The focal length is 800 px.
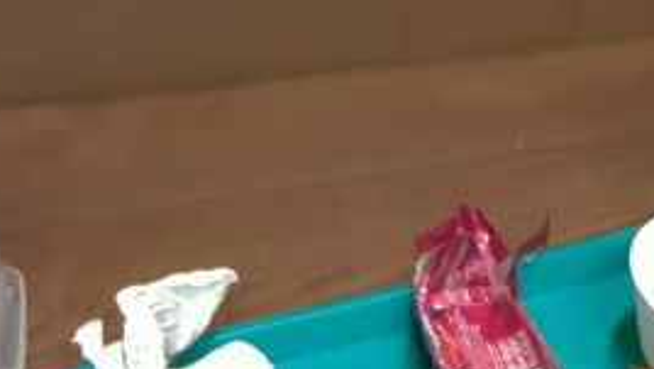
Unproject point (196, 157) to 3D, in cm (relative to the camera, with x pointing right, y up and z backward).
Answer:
(-8.0, 1.6, -52.7)

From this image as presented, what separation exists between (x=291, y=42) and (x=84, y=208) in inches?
8.43

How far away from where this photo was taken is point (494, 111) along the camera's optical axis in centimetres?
56.1

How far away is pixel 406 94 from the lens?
1.946 feet

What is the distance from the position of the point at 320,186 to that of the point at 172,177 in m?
0.093

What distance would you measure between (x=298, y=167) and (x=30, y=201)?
154 mm

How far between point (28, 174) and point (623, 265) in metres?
0.361

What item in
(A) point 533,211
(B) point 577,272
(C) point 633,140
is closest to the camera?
(B) point 577,272

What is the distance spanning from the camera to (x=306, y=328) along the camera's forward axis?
13.88 inches

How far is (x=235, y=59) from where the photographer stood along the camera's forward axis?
620 mm

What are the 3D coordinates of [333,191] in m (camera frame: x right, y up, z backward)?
(0.005, -0.005, -0.479)

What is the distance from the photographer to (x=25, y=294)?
405mm

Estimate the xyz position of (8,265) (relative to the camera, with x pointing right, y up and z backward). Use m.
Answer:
(-0.161, -0.043, -0.440)

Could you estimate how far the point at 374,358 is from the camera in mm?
349

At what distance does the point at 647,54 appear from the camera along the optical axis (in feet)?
2.081

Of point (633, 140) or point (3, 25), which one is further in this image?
point (3, 25)

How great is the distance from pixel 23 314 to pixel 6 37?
267 millimetres

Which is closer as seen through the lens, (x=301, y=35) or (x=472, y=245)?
(x=472, y=245)

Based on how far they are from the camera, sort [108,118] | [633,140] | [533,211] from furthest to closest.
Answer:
1. [108,118]
2. [633,140]
3. [533,211]

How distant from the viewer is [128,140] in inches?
21.91

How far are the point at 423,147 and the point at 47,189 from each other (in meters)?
0.228

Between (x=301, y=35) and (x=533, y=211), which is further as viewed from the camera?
(x=301, y=35)

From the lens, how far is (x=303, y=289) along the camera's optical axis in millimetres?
401
